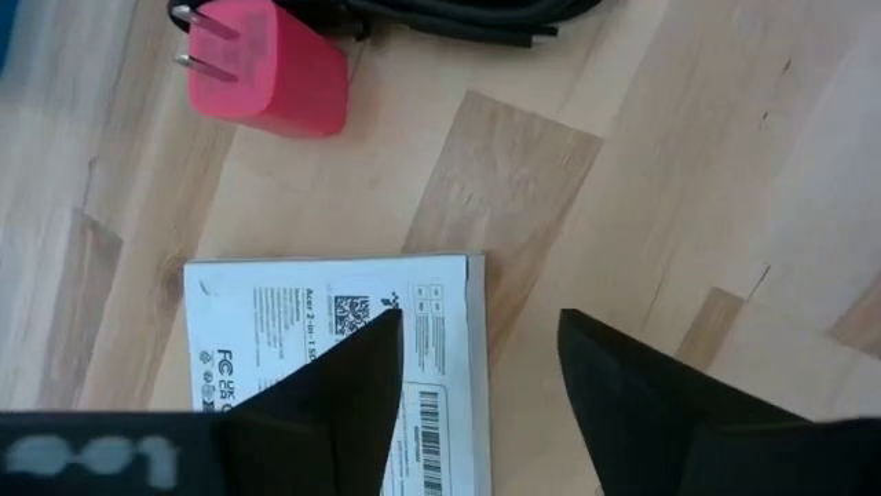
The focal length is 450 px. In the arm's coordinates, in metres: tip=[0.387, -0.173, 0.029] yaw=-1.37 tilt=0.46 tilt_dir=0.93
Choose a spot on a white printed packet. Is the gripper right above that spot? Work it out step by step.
White printed packet: pixel (298, 324)
Going straight down, the gripper lands at: (506, 315)
Gap right in the picture: about -0.066 m
Gap up in the picture: about -0.005 m
Picture right, in the arm's axes = (cos(yaw), sin(yaw)) = (cos(-1.37), sin(-1.37)) = (0.199, -0.980)
Picture up, in the arm's axes = (-sin(yaw), cos(yaw)) = (0.980, 0.199)
Move = gap right * picture right + gap up * picture up = -0.066 * (0.199, -0.980) + (-0.005) * (0.980, 0.199) = (-0.018, 0.064) m
Target = tip + move = (0.387, -0.173) + (-0.018, 0.064) = (0.369, -0.109) m
Length of the move = sqrt((-0.018)^2 + 0.064^2) = 0.066 m
Lined up (within 0.02 m)? 0.066 >= 0.02, so no
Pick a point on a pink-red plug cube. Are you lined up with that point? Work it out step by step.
Pink-red plug cube: pixel (269, 69)
Going straight down, the gripper lands at: (506, 315)
Gap right in the picture: about -0.059 m
Gap up in the picture: about 0.069 m
Picture right, in the arm's axes = (cos(yaw), sin(yaw)) = (cos(-1.37), sin(-1.37)) = (0.199, -0.980)
Picture up, in the arm's axes = (-sin(yaw), cos(yaw)) = (0.980, 0.199)
Move = gap right * picture right + gap up * picture up = -0.059 * (0.199, -0.980) + 0.069 * (0.980, 0.199) = (0.056, 0.072) m
Target = tip + move = (0.387, -0.173) + (0.056, 0.072) = (0.443, -0.101) m
Length of the move = sqrt(0.056^2 + 0.072^2) = 0.091 m
Lined up (within 0.02 m)? 0.091 >= 0.02, so no
